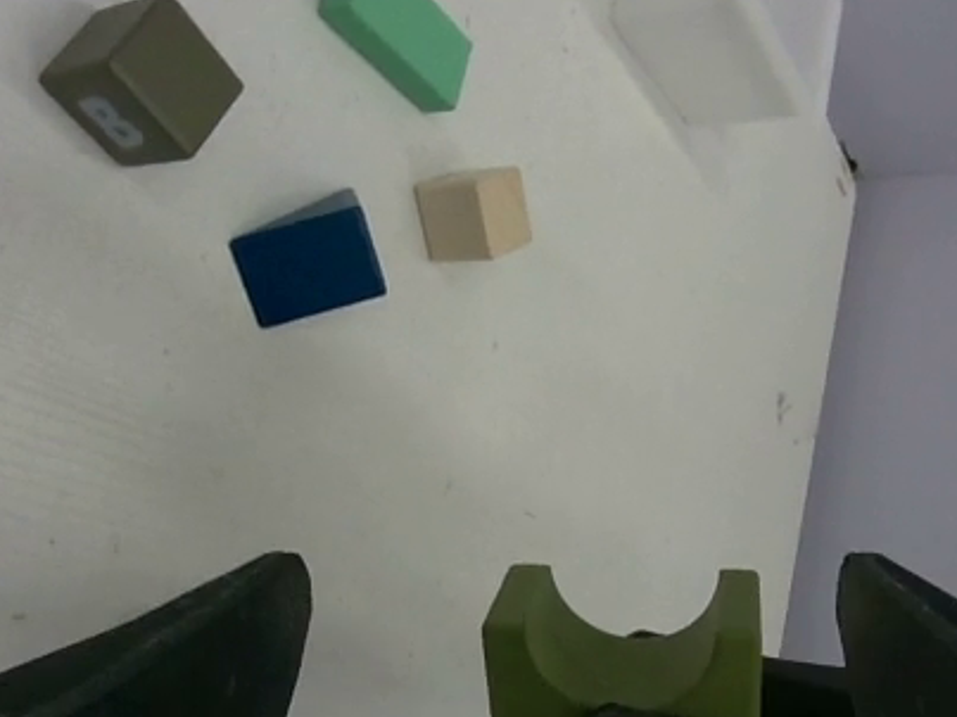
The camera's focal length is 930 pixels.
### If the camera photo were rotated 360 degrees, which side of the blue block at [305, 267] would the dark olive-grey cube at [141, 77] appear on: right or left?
Left

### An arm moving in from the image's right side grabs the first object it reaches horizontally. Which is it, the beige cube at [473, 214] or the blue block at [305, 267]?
The beige cube

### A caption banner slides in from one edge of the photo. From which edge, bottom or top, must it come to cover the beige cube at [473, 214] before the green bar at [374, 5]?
Bottom

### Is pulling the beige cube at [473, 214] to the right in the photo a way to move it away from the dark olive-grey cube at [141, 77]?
Yes

